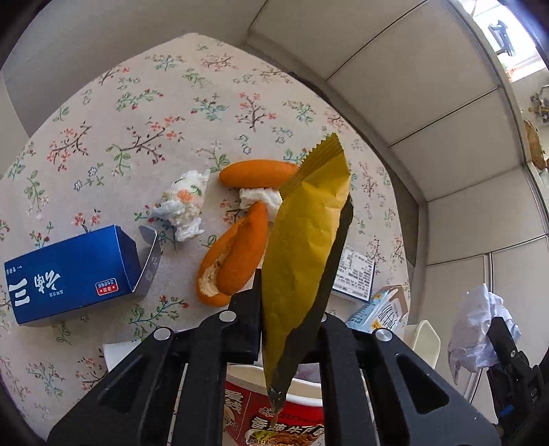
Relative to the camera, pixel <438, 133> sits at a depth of 62 cm.
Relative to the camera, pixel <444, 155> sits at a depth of 68 cm.
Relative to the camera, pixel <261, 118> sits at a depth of 23 cm.
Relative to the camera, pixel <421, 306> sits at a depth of 67 cm.
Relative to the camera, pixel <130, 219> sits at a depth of 15 cm.
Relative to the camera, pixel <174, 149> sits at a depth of 17 cm.
